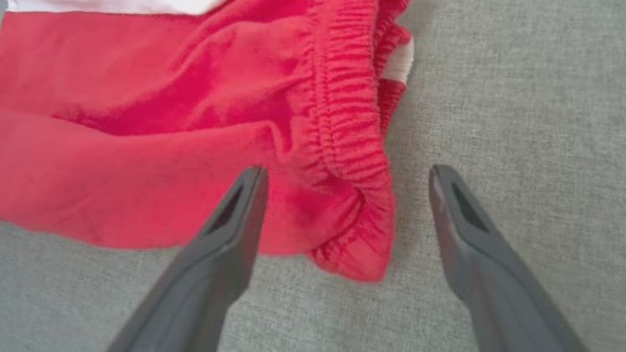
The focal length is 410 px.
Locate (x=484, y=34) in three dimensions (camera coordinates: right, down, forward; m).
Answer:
(0.064, -0.053, 0.142)

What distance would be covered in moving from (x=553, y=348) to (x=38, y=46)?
291 mm

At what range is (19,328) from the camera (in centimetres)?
20.5

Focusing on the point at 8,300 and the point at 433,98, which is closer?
the point at 433,98

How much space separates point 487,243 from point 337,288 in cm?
6.9

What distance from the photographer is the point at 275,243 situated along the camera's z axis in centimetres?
13.9

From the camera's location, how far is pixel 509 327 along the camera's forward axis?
0.218ft

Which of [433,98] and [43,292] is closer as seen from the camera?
[433,98]

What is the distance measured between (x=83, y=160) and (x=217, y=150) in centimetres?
5.9

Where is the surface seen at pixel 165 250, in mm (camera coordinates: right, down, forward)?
(-58, 29, 174)

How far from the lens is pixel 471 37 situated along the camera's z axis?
0.144 meters

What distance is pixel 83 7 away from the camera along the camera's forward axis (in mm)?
236

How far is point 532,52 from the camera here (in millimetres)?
132

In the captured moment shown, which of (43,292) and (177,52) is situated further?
(43,292)

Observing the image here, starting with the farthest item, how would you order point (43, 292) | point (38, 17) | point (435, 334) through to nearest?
point (38, 17), point (43, 292), point (435, 334)

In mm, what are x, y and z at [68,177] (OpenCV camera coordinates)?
(-92, 0, 166)

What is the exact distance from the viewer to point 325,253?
131mm

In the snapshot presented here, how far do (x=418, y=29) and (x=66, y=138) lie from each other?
0.148 metres

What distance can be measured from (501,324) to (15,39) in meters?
0.312

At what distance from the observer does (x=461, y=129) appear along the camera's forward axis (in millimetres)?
135

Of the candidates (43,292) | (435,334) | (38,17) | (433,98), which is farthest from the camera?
(38,17)

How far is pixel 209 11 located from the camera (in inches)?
6.92

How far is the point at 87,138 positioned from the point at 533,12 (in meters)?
0.178
